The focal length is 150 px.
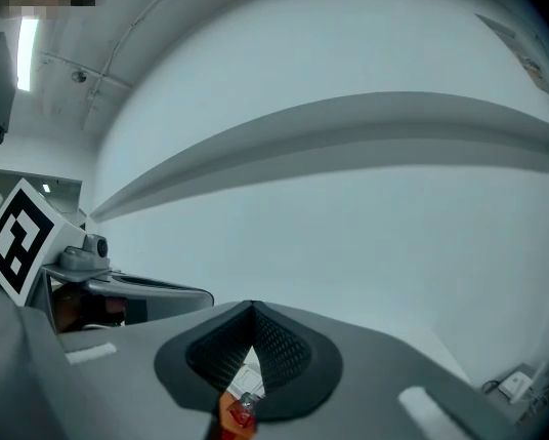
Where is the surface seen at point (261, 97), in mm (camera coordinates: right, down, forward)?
(-35, -423, 459)

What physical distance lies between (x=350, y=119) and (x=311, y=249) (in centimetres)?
47.7

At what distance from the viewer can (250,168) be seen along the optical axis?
650 mm

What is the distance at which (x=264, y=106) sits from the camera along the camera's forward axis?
45.2 centimetres

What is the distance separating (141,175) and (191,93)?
57.0 centimetres

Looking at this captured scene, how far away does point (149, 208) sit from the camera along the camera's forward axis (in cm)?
95.5

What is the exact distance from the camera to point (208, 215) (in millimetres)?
716

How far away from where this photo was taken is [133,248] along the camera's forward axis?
103.5 centimetres

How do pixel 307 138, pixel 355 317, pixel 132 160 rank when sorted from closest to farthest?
pixel 355 317, pixel 307 138, pixel 132 160

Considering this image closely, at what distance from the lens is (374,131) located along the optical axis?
0.48 meters

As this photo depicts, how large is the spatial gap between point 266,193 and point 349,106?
16.54 inches

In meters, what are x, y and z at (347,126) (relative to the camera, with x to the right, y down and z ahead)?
(0.277, -0.345, 0.510)

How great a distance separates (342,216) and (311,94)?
0.40m

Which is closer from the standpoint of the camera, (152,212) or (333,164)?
(333,164)

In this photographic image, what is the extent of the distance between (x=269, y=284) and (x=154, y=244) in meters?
0.89

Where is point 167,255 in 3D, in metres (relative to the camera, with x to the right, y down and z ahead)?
(-0.673, 0.226, 0.827)

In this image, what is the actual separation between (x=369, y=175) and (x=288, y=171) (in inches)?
11.45

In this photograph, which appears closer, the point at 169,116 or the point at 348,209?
the point at 348,209

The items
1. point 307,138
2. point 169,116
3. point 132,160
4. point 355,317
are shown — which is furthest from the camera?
point 132,160

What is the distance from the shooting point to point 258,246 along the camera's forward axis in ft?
2.00

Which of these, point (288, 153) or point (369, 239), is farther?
point (288, 153)

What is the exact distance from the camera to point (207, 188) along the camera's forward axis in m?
0.73

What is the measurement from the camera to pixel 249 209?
2.086 feet
